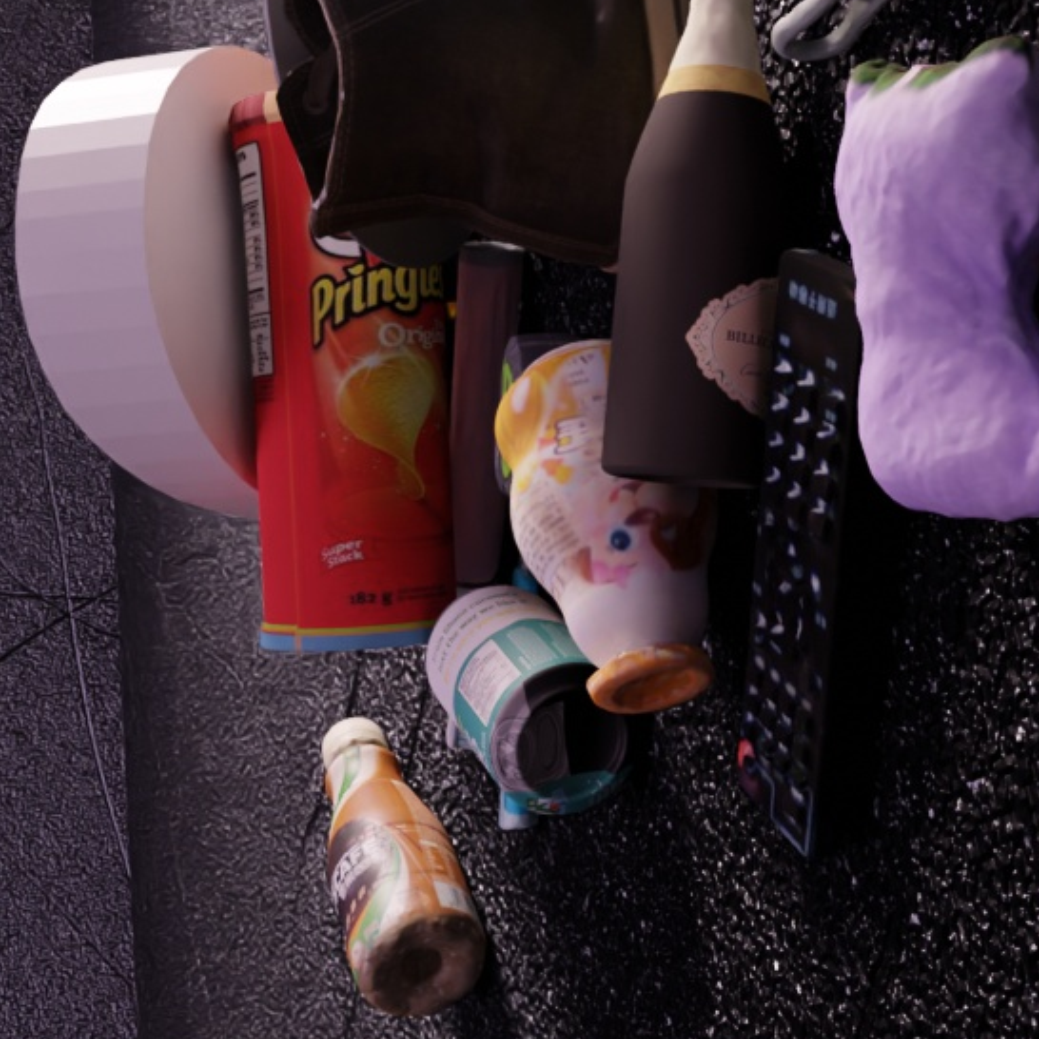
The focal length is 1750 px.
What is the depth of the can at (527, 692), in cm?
62.0
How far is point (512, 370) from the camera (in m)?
0.605
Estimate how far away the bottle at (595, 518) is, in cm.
52.1
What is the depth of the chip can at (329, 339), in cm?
69.6
